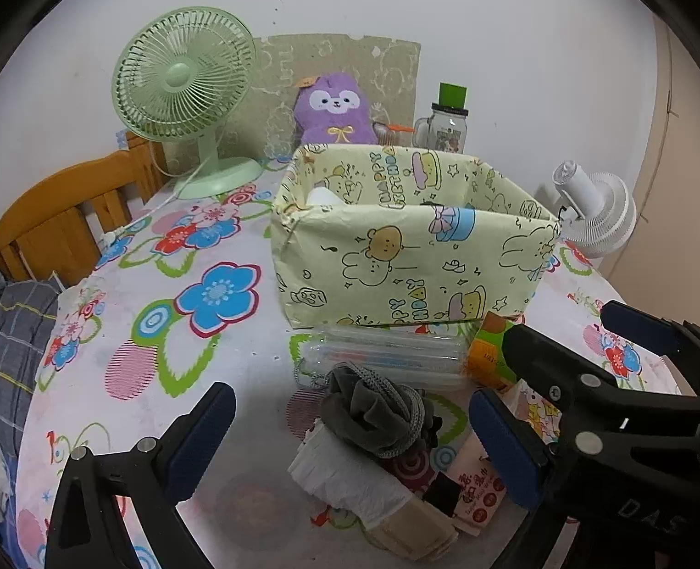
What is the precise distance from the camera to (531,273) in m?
0.180

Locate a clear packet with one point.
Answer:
(384, 356)

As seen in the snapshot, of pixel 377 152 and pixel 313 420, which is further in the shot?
pixel 377 152

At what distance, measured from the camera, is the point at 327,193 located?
0.226 metres

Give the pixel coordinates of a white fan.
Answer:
[595, 209]

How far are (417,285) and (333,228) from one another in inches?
2.74

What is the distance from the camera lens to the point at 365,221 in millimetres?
142

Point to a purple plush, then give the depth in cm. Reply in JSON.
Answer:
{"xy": [336, 108], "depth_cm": 42.3}

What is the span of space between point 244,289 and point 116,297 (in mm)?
154

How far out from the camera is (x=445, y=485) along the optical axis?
4.45 inches

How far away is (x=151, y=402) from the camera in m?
0.148

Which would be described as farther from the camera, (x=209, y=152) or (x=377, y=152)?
(x=209, y=152)

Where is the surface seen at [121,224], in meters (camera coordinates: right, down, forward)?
(-0.560, -0.160, 0.515)

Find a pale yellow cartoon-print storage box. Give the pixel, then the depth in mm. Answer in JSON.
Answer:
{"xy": [412, 259], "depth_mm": 162}

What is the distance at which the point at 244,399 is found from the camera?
0.160m

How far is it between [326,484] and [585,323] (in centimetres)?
28.2

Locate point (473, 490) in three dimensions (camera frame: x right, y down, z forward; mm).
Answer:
(66, 108, 109)

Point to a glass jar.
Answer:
(444, 126)

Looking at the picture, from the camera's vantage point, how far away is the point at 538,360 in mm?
79

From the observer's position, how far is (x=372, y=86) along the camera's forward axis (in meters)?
0.485

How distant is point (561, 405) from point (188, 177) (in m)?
0.556

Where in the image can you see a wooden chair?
(68, 214)

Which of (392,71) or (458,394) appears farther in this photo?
(392,71)
